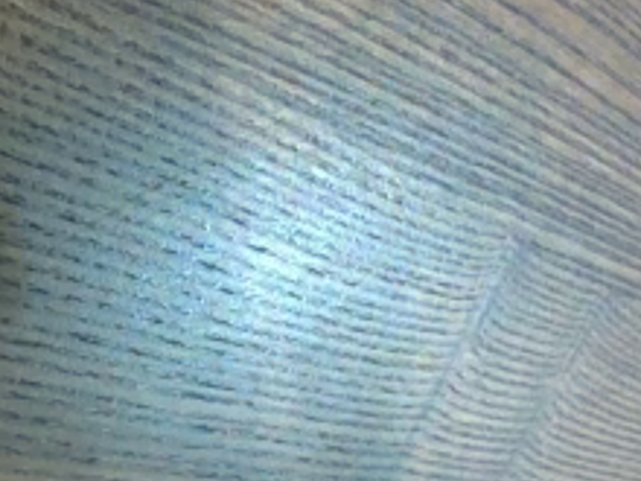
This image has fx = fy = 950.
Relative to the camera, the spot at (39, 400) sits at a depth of 108 millimetres.
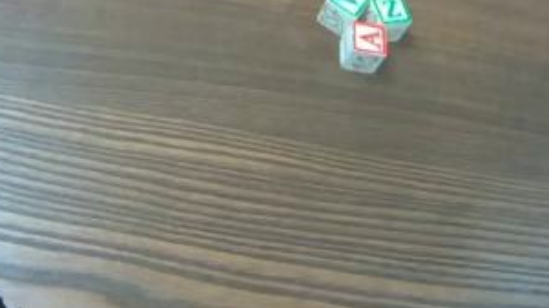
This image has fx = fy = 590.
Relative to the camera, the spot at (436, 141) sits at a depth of 487 millimetres.
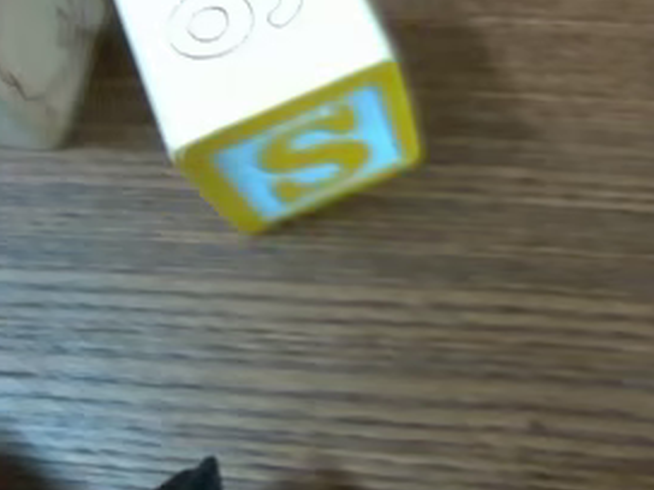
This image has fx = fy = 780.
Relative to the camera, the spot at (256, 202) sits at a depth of 116 millimetres.
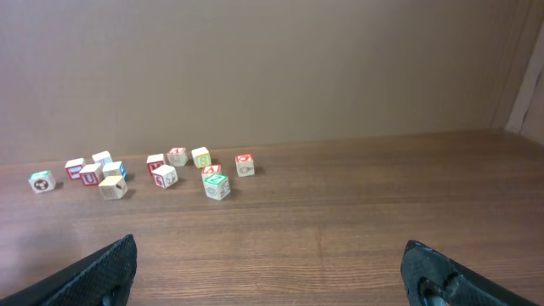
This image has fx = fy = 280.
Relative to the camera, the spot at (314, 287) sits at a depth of 288 millimetres.
